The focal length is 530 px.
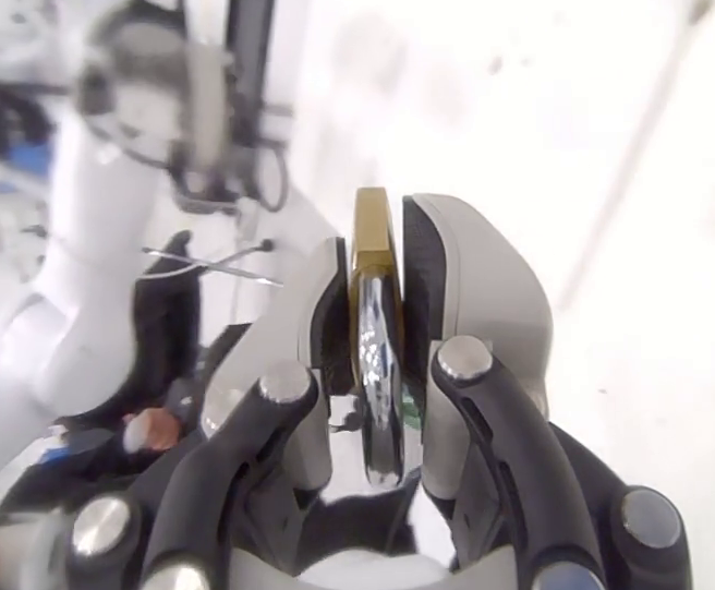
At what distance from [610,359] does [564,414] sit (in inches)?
1.91

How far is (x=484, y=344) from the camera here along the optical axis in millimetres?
95

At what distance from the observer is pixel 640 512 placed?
7.2 cm

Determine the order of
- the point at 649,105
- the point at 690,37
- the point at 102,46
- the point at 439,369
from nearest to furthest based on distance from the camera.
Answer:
the point at 439,369 → the point at 690,37 → the point at 649,105 → the point at 102,46

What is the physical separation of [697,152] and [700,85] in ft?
0.093

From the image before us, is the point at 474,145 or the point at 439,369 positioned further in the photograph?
the point at 474,145

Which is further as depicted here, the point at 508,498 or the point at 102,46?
the point at 102,46

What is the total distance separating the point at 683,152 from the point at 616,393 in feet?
0.401

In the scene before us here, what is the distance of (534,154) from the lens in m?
0.291

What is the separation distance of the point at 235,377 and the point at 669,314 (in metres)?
0.215

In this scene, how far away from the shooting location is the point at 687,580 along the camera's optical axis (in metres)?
0.067

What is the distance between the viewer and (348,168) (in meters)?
0.503

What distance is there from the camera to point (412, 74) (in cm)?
38.8

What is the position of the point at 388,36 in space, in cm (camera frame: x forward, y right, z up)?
(41.3, 2.5, 21.2)

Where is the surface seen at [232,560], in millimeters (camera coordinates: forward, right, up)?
(68, -15, -33)

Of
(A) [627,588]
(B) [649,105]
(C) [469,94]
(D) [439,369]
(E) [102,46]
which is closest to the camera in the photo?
(A) [627,588]

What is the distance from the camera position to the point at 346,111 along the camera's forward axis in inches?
19.50

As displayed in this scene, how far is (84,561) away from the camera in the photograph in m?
0.072

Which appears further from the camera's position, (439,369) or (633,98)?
(633,98)

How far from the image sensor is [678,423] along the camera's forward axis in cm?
23.3

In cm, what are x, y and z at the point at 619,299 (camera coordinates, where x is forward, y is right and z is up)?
(25.3, 13.1, -0.3)

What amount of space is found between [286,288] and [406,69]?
0.340 metres

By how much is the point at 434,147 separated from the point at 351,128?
140 millimetres
